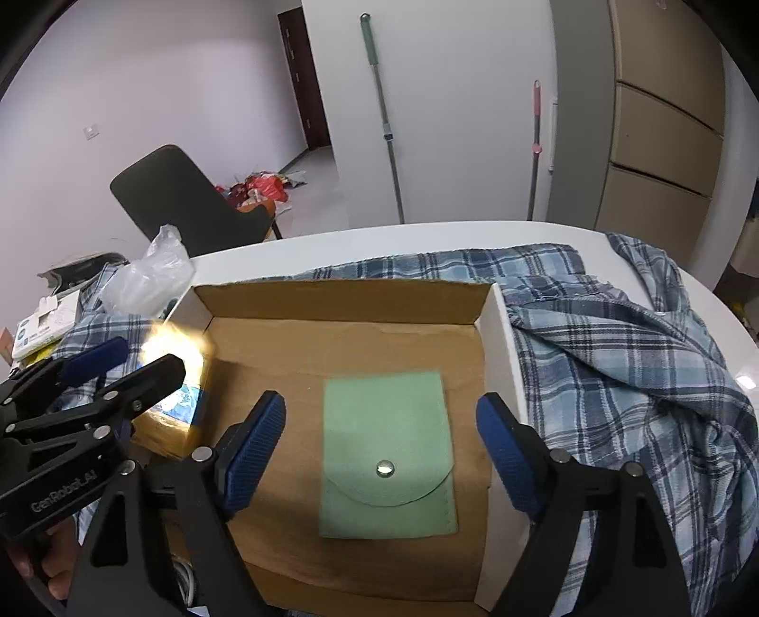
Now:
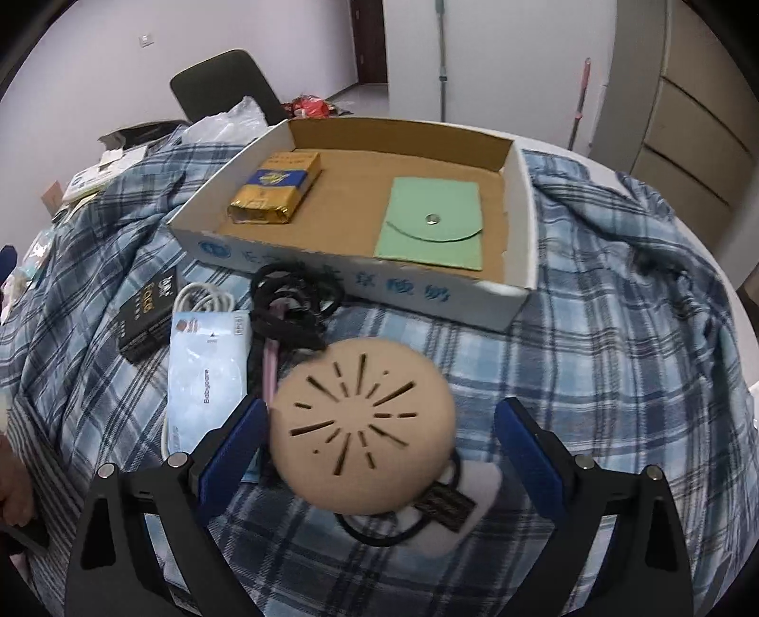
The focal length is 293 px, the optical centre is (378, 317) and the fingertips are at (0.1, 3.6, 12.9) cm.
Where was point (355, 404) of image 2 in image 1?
out of view
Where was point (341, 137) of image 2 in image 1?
[262, 305]
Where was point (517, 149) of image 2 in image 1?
[497, 294]
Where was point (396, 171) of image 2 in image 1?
[333, 362]
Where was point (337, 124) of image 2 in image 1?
[255, 289]
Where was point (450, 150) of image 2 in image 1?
[406, 305]
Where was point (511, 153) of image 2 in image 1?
[489, 301]
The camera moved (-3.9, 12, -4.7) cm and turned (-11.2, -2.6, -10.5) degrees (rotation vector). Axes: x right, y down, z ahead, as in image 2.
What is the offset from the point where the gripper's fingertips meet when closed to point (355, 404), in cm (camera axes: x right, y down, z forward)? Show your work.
Same point in image 1: out of view, so can't triangulate
Estimated depth ~ 11.3 cm
Right of the camera = (x - centre x) * depth / focal length = (355 - 378) * 11.3 / 293 = -0.9 cm
Down from the camera = (y - centre y) * depth / focal length = (404 - 317) * 11.3 / 293 = 3.4 cm
From the fingertips = (right, down, depth) - fingertips = (-0.9, 3.4, 11.3) - (0.1, 3.6, 12.9) = (-1.0, -0.2, -1.6) cm
Would closing now pinch that exact spot? yes
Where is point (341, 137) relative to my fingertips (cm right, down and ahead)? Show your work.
Same point in image 1: (262, 305)
Lens distortion: too large to triangulate
Estimated depth ~ 26.2 cm
Right of the camera ~ -3.8 cm
Down from the camera ~ -18.7 cm
From the fingertips = (right, down, depth) - fingertips = (-3.8, -18.7, 26.2) - (0.1, 3.6, 12.9) = (-3.9, -22.3, 13.3) cm
Would closing now pinch that exact spot? no
